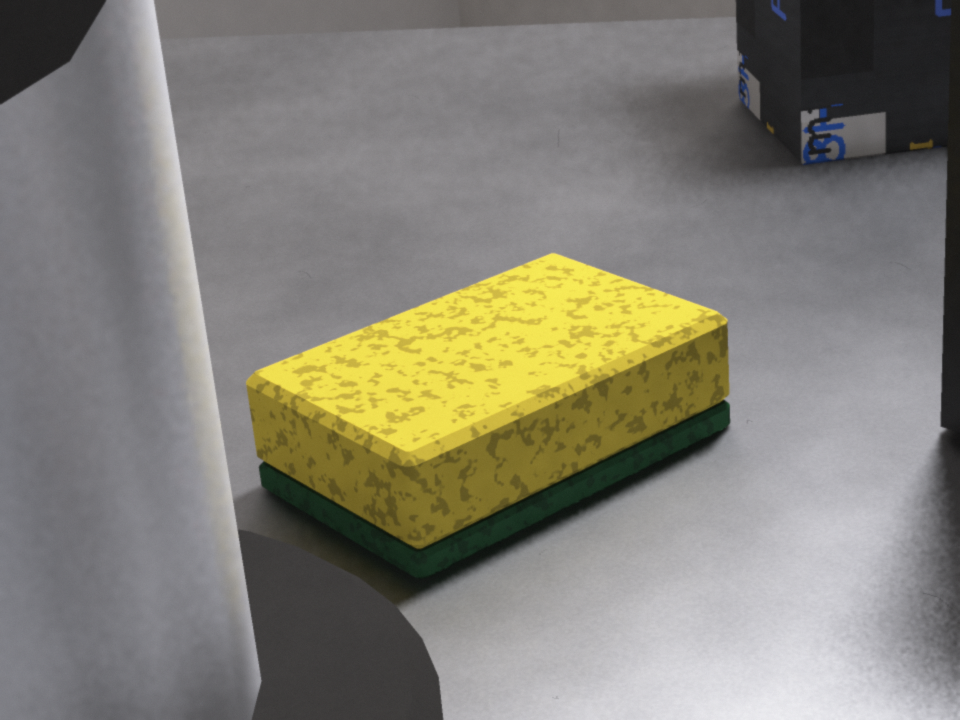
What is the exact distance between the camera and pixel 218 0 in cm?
331.2

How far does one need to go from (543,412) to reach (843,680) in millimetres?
81

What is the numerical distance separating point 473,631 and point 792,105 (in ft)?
0.851

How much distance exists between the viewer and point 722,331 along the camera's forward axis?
389 mm

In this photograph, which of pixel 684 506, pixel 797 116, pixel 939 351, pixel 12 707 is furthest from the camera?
pixel 797 116

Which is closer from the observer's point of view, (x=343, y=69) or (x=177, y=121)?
(x=177, y=121)

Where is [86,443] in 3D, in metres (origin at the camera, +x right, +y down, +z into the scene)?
(-0.045, 0.010, 0.215)

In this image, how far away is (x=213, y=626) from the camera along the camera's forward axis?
0.242 m

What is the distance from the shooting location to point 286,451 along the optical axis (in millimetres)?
377

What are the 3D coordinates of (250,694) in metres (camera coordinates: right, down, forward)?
(-0.032, 0.046, 0.259)

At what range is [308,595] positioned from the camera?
286mm

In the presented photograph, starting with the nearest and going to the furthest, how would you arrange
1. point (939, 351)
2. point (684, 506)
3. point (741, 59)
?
point (684, 506)
point (939, 351)
point (741, 59)

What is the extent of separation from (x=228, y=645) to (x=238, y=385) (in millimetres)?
198

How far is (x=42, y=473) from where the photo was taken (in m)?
0.213

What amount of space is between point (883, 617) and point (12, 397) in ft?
0.587

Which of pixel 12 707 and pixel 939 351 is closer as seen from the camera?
pixel 12 707

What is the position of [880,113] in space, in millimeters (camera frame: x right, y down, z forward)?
(116, -72, 541)

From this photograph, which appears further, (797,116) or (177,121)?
(177,121)

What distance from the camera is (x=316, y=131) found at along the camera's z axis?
612 millimetres

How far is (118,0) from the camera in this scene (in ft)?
0.683

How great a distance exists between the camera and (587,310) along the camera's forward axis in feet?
1.299

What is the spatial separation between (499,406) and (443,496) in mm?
21

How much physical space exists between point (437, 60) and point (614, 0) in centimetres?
293.4
